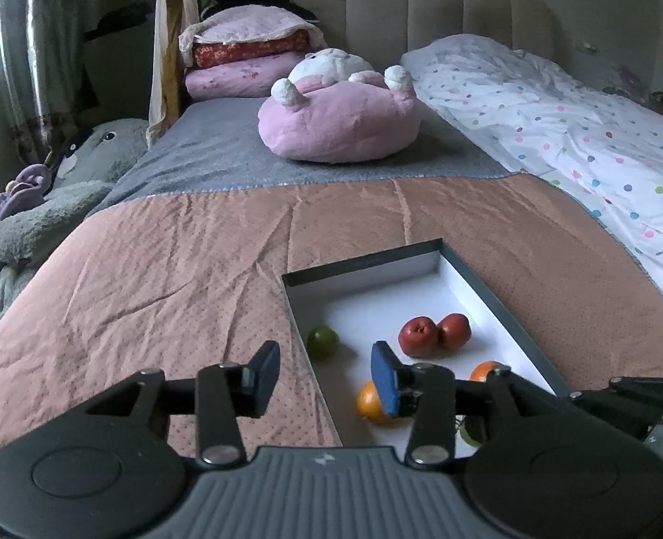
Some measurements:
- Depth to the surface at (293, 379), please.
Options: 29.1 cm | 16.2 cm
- 29.1 cm
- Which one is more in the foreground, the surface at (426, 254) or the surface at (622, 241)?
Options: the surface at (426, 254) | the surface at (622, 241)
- the surface at (426, 254)
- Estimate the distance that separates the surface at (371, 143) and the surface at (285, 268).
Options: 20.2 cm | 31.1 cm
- 31.1 cm
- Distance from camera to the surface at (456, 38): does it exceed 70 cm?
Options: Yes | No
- Yes
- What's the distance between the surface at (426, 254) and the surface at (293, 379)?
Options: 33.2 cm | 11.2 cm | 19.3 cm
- 19.3 cm
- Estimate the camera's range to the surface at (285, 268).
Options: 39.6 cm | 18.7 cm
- 39.6 cm
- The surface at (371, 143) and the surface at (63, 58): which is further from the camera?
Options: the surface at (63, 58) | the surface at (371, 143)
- the surface at (63, 58)
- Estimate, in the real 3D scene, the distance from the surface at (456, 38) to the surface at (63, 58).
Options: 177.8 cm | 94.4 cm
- 177.8 cm
